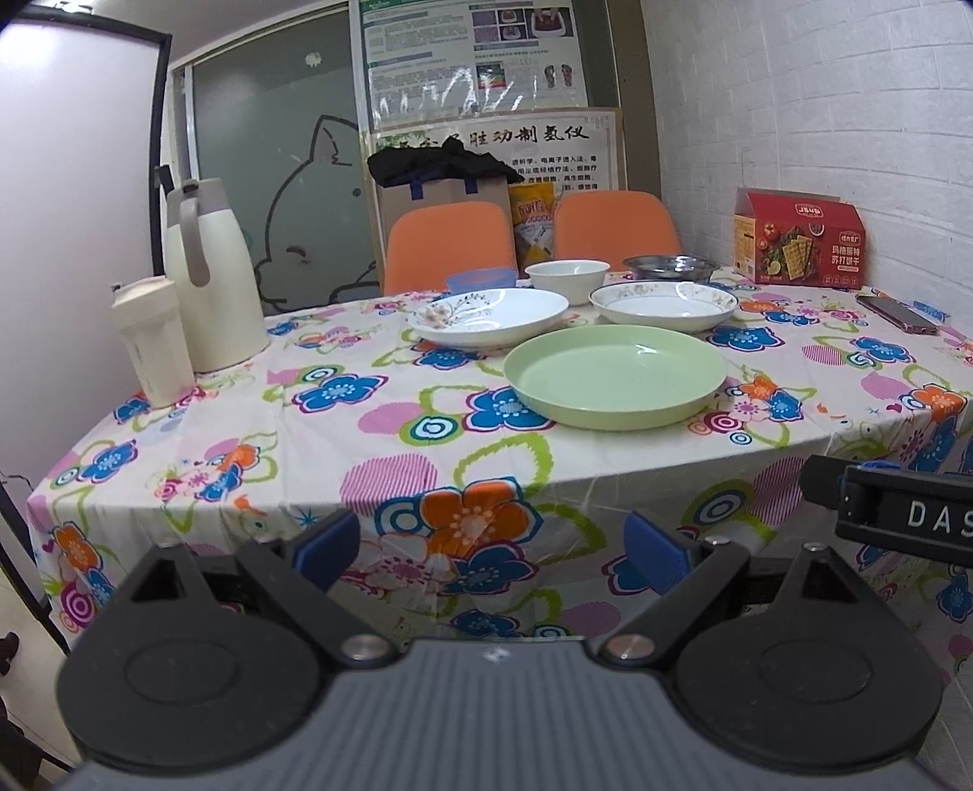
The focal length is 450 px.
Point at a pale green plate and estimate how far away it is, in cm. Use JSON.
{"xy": [623, 377], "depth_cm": 36.9}
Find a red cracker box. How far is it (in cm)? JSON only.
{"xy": [789, 237], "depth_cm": 59.7}
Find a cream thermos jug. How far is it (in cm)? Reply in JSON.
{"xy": [207, 259], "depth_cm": 46.0}
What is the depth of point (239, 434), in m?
0.343
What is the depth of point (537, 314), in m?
0.528
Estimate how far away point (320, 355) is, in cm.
51.3
